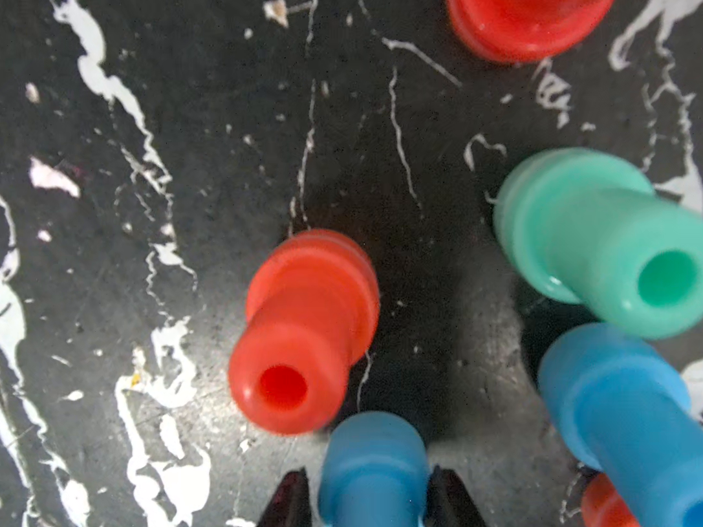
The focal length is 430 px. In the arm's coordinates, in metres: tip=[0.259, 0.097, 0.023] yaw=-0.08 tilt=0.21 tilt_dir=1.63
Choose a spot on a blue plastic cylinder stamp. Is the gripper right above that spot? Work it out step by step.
Blue plastic cylinder stamp: pixel (612, 390)
Going straight down, the gripper lands at: (375, 493)
Gap right in the image ≈ 0.046 m
Gap up in the image ≈ 0.028 m
Image right, in the arm's axes = (cos(yaw), sin(yaw)) = (cos(-0.08), sin(-0.08)) = (0.997, -0.080)
Image up, in the arm's axes = (-sin(yaw), cos(yaw)) = (0.080, 0.997)
Move = gap right * image right + gap up * image up = 0.046 * (0.997, -0.080) + 0.028 * (0.080, 0.997) = (0.048, 0.024) m
Goal = tip + move = (0.259, 0.097) + (0.048, 0.024) = (0.307, 0.121) m
Length of the move = sqrt(0.048^2 + 0.024^2) = 0.054 m
Lined up (within 0.02 m)? 0.054 >= 0.02, so no
